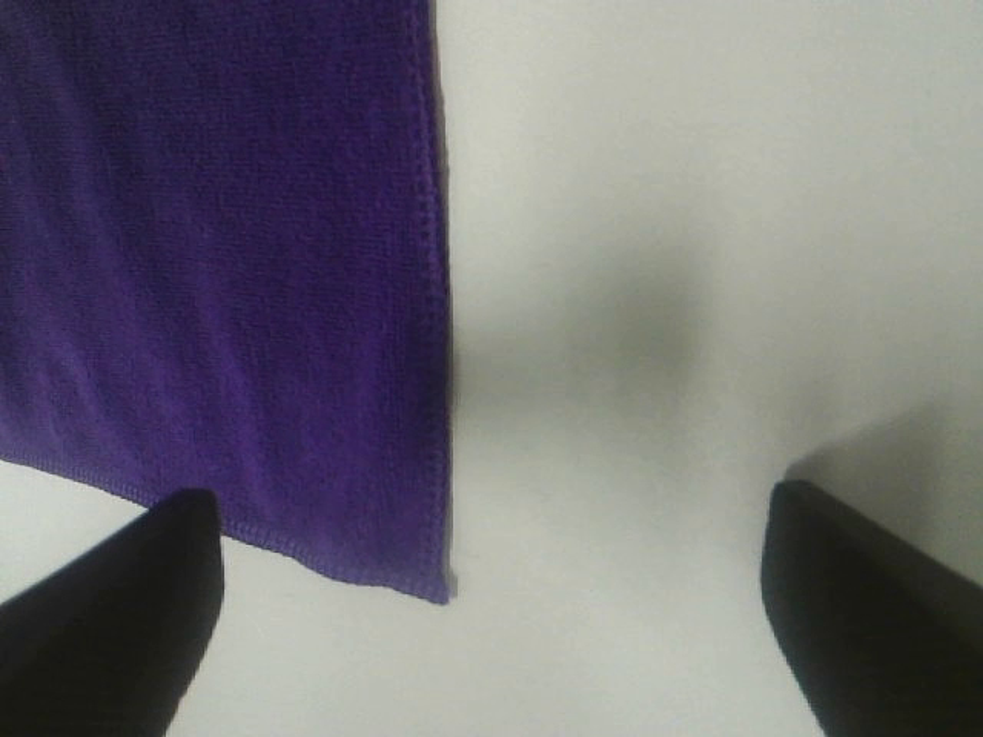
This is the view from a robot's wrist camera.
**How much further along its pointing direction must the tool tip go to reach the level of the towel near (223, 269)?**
51 millimeters

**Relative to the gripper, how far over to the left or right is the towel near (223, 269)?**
53 millimeters to the left

